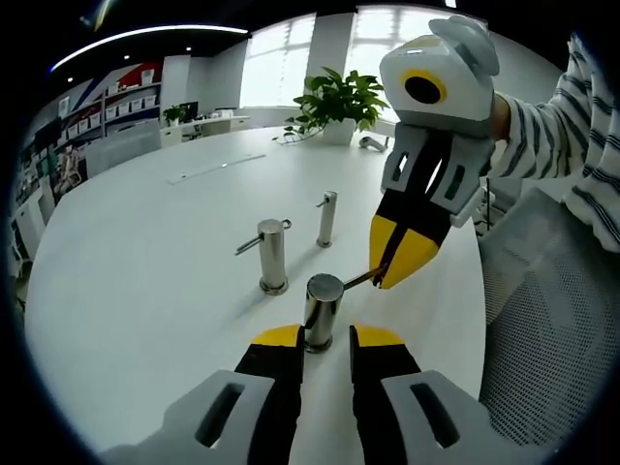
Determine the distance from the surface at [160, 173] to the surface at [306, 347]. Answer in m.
0.551 metres.
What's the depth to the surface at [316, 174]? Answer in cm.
44.5 centimetres.
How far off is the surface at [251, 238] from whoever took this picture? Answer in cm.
23.3 centimetres.
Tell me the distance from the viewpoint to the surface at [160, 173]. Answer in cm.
39.4 centimetres.
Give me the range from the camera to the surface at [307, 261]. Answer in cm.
21.5 centimetres.
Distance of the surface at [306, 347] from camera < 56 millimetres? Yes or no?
No.
